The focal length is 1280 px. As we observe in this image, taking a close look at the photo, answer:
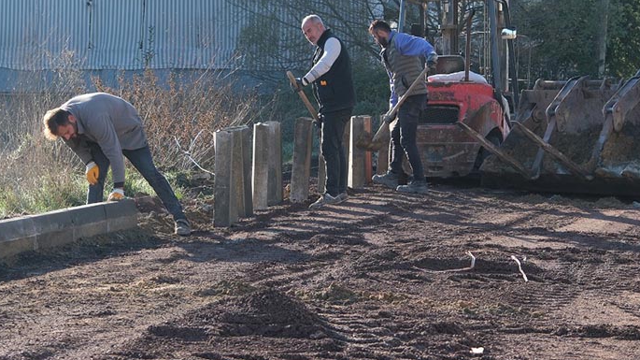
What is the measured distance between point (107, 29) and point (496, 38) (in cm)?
1870

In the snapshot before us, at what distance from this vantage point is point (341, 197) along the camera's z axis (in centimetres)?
1437

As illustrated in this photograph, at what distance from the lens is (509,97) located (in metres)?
17.6

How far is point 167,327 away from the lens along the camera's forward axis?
7076mm

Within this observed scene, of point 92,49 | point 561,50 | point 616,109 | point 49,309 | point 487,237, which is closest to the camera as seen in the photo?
point 49,309

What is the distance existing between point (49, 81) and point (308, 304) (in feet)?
42.3

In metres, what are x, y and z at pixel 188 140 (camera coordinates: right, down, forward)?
(-1.76, -0.52, 17.00)

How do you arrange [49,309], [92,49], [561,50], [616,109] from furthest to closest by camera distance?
1. [92,49]
2. [561,50]
3. [616,109]
4. [49,309]

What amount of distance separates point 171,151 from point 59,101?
5.86 feet

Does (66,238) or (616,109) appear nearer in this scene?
(66,238)

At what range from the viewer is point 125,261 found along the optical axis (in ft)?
33.6

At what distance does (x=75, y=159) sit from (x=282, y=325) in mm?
8088

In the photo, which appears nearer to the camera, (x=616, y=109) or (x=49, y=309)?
(x=49, y=309)

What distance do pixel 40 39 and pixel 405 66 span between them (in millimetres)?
17087

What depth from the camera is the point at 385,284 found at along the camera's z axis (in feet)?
29.1

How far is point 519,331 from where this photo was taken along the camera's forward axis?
7.45 metres

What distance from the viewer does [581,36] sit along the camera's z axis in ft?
89.7

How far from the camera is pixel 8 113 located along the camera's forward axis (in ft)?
56.6

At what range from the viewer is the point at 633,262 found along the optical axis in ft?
34.3

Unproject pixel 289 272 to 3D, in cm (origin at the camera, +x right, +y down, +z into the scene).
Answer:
(-23, 69, 944)

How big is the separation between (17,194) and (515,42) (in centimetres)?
840

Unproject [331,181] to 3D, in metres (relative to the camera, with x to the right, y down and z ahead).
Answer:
(0.13, 0.02, 14.34)

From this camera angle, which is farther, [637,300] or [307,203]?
[307,203]
